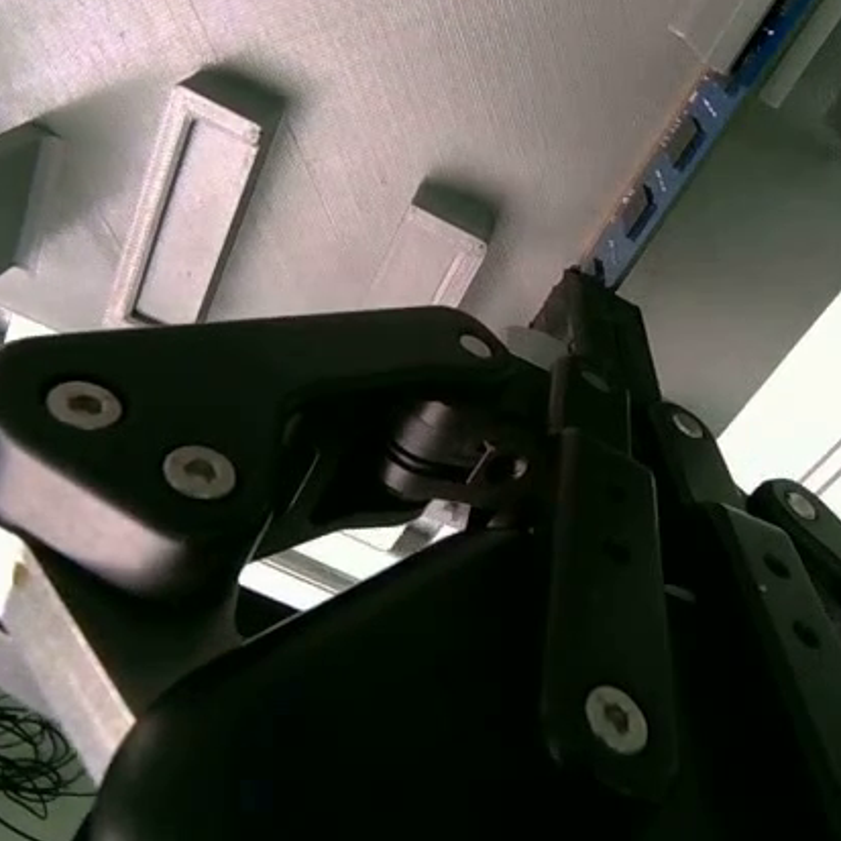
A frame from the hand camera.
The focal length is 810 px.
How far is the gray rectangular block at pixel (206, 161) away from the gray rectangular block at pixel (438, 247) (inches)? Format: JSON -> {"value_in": 1.8}
